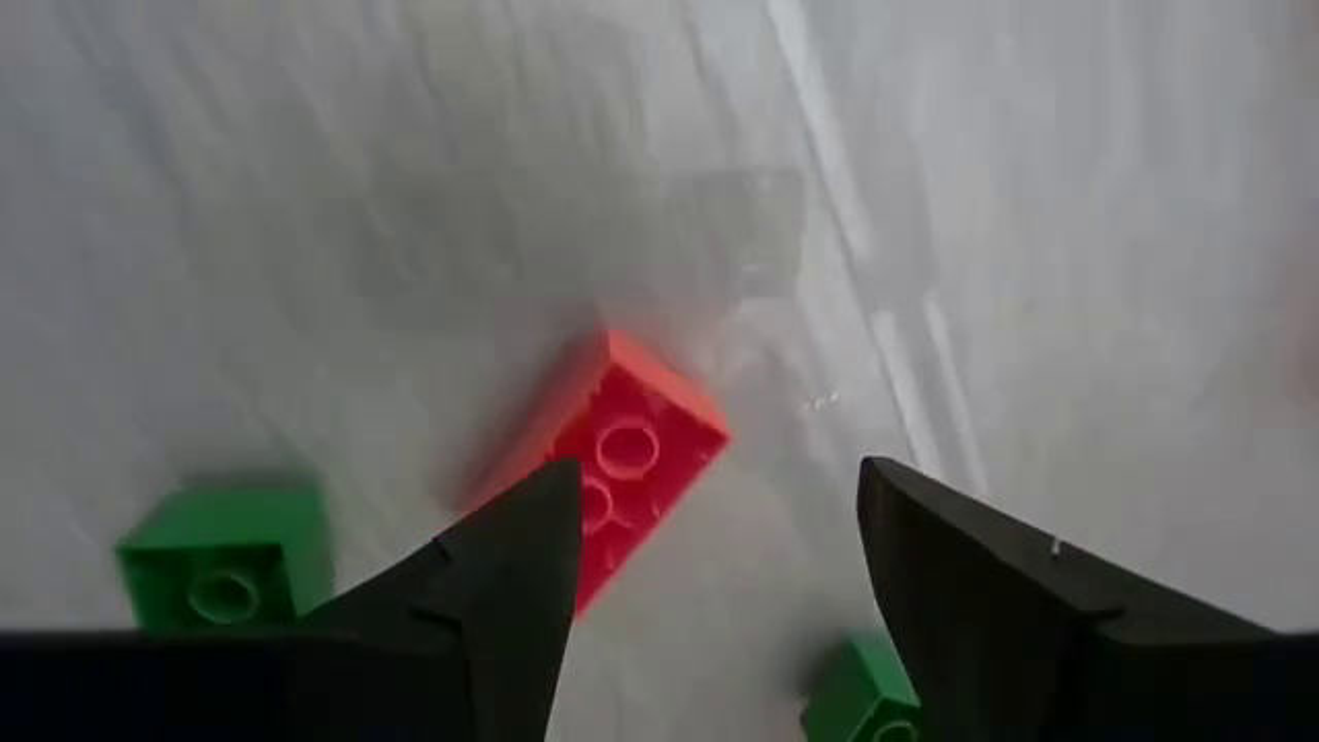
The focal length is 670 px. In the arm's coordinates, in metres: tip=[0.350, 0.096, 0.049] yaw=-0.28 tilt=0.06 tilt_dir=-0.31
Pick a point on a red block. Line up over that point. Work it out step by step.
Red block: at (613, 460)
Where the gripper would land: (702, 414)
Error right in the image ≈ -0.018 m
Error up in the image ≈ -0.008 m
Image right, in the arm's axes = (cos(yaw), sin(yaw)) = (cos(-0.28), sin(-0.28)) = (0.961, -0.276)
Image up, in the arm's axes = (-sin(yaw), cos(yaw)) = (0.276, 0.961)
Move = error right × image right + error up × image up = -0.018 × (0.961, -0.276) + (-0.008) × (0.276, 0.961) = (-0.020, -0.003) m
Goal = tip + move = (0.350, 0.096) + (-0.020, -0.003) = (0.330, 0.093) m
Length of the move = √((-0.020)² + (-0.003)²) = 0.02022 m
Lined up before the move (within 0.02 m)? 0.02022 ≥ 0.02, so no
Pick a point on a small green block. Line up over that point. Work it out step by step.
Small green block: at (223, 553)
Where the gripper would land: (702, 414)
Error right in the image ≈ -0.099 m
Error up in the image ≈ -0.028 m
Image right, in the arm's axes = (cos(yaw), sin(yaw)) = (cos(-0.28), sin(-0.28)) = (0.961, -0.276)
Image up, in the arm's axes = (-sin(yaw), cos(yaw)) = (0.276, 0.961)
Move = error right × image right + error up × image up = -0.099 × (0.961, -0.276) + (-0.028) × (0.276, 0.961) = (-0.103, 0.000) m
Goal = tip + move = (0.350, 0.096) + (-0.103, 0.000) = (0.247, 0.096) m
Length of the move = √((-0.103)² + 0.000²) = 0.103 m
Lined up before the move (within 0.02 m)? 0.103 ≥ 0.02, so no
